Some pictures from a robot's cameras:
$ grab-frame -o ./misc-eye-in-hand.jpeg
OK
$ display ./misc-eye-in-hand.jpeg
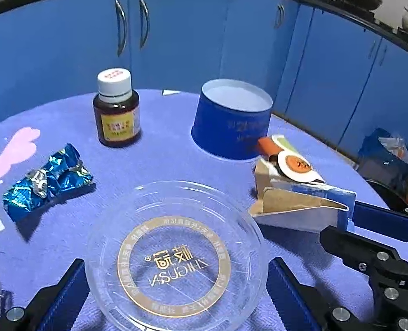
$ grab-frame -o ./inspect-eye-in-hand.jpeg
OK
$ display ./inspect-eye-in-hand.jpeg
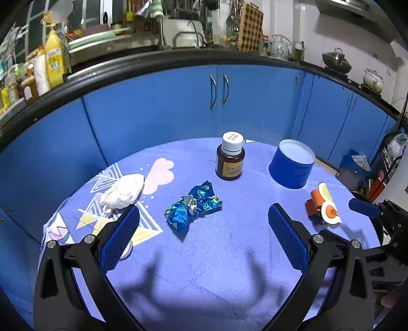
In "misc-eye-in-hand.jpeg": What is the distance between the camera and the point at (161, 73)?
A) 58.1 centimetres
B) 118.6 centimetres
A
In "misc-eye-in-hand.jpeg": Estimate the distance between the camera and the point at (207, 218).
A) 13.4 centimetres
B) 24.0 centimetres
A
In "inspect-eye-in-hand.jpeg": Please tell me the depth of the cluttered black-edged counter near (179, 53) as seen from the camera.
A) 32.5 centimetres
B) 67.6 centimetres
A
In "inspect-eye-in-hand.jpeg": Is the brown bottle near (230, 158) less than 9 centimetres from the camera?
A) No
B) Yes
A
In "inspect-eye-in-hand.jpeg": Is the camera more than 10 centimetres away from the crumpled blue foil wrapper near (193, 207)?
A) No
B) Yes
B
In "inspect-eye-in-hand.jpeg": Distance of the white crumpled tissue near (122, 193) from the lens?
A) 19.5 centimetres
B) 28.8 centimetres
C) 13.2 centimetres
A
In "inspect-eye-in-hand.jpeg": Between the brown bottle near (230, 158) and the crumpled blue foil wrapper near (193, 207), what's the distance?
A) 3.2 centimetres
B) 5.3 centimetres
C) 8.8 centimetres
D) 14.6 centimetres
C
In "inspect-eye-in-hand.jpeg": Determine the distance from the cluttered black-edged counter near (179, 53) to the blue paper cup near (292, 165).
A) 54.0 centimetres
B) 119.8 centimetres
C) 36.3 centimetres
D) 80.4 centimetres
C
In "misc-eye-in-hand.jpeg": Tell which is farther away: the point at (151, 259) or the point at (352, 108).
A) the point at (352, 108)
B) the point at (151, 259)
A
